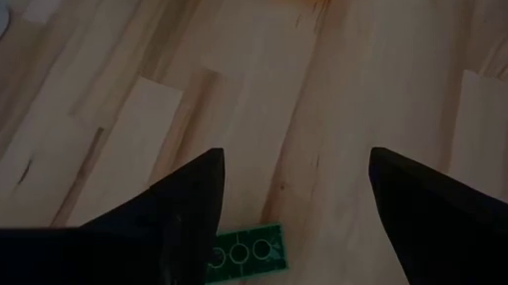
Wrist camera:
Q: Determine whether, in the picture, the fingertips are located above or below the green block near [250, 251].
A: above
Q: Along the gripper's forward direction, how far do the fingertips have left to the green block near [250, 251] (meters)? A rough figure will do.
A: roughly 0.08 meters
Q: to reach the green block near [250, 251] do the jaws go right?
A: no
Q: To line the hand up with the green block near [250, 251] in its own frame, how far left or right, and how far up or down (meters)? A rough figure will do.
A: left: 0.02 meters, down: 0.11 meters
